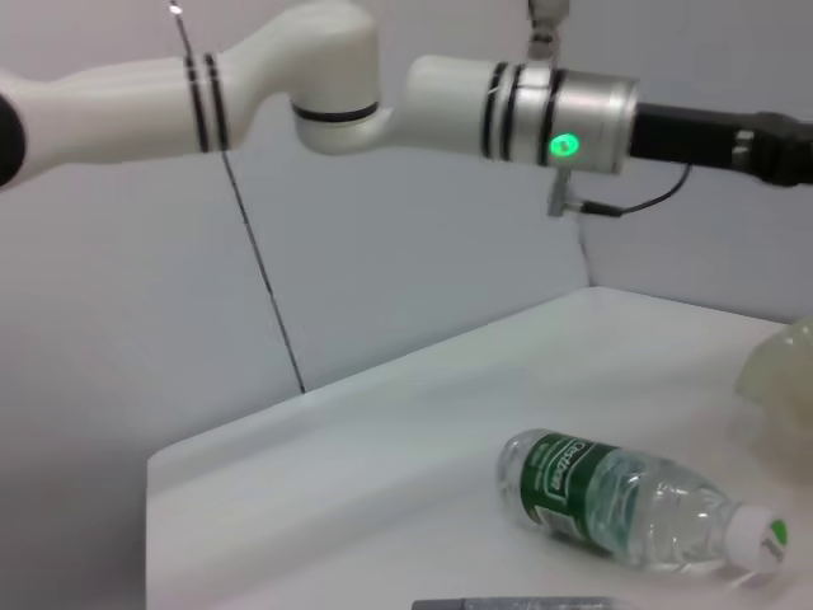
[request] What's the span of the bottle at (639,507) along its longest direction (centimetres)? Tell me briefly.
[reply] Physically, the bottle at (639,507) is about 18.0 cm in length.
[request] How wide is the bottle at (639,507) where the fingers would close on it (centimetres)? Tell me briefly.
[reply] The real width of the bottle at (639,507) is roughly 6.4 cm.
